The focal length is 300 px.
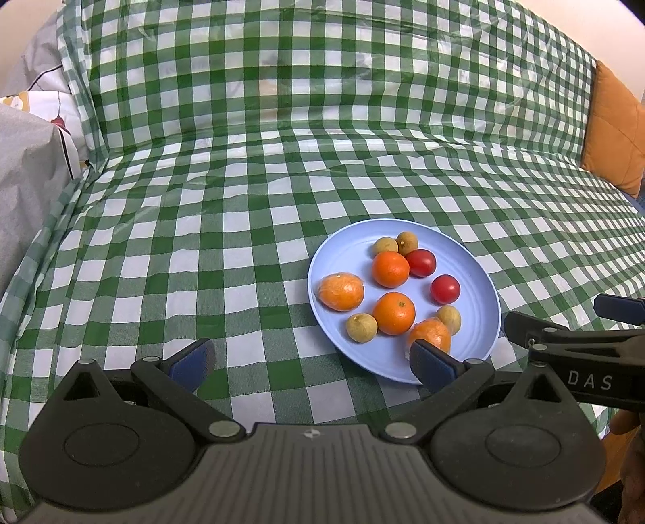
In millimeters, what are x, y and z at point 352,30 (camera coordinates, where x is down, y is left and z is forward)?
(-450, -71, 428)

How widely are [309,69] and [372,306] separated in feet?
1.471

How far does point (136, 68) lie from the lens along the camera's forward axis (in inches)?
14.52

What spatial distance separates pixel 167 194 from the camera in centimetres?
37.0

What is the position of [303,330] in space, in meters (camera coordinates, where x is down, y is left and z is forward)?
(0.054, 0.010, 0.261)

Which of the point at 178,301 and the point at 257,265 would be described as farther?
the point at 257,265

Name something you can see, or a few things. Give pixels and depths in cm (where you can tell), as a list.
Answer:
- checked cloth [202,242]: 33.0 cm
- wrapped orange [431,334]
- light blue plate [476,298]: 28.7 cm
- orange cushion [616,128]

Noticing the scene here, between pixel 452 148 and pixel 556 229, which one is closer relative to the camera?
pixel 556 229

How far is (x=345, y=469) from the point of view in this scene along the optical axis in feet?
0.156

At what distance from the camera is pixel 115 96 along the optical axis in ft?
1.259

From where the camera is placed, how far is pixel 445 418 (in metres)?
0.061

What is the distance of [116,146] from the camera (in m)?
0.447

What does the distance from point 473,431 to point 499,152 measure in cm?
69.1

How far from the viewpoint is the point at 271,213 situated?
0.368m

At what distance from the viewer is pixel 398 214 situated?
381 mm

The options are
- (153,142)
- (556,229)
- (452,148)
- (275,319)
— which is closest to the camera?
(275,319)

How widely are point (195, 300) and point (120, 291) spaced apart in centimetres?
8.9

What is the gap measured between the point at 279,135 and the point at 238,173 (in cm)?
13.7
